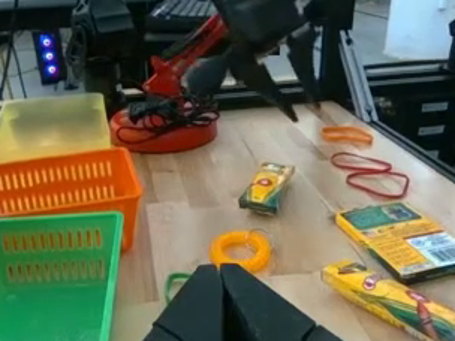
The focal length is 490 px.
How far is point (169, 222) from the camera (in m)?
0.459
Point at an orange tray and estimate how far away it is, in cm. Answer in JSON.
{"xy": [77, 183], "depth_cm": 47.8}
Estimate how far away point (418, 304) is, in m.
0.304
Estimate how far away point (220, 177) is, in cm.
54.1
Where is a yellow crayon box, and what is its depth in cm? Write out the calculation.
Location: (430, 320)
Opposite edges: (389, 322), (407, 288)
Span in pixels = sqrt((407 - 389)^2 + (322 - 288)^2) = 38 px
Physical span: about 2.5 cm
Distance = focal length * physical span / span in pixels = 490 * 2.5 / 38 = 32.2 cm
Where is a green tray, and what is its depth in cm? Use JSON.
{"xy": [11, 322], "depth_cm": 34.5}
